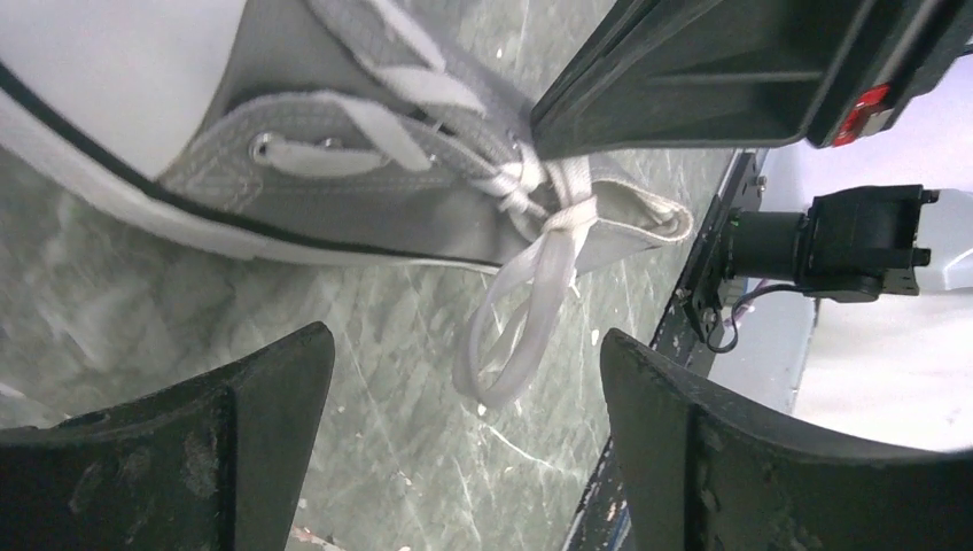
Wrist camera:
**Question:** From the tips of the fingers, how far is it to the shoe? A rough figure will do. Say it as you would aloud.
**Answer:** seven centimetres

